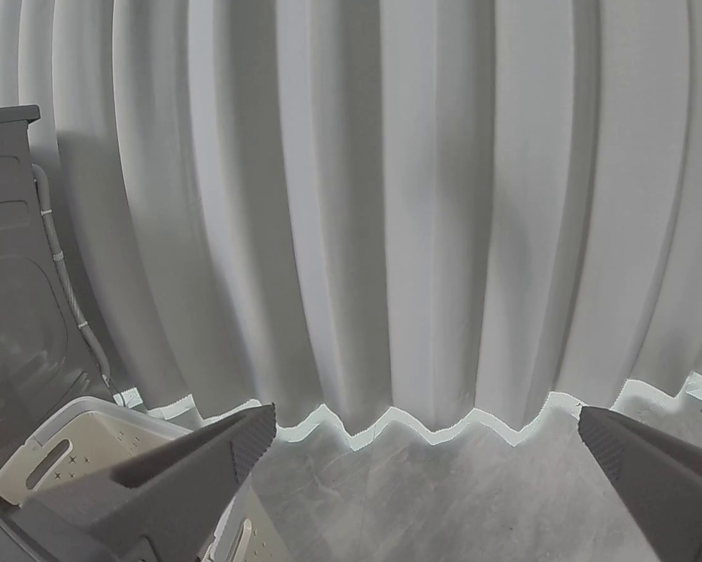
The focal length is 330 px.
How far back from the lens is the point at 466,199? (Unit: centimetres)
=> 52.2
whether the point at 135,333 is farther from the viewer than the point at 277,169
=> yes
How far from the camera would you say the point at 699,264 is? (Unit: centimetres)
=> 46.6
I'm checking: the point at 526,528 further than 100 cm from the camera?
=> no
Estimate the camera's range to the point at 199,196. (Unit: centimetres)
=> 68.3
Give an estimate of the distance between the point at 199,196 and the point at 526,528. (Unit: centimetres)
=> 94.3
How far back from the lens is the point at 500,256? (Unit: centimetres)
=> 57.8
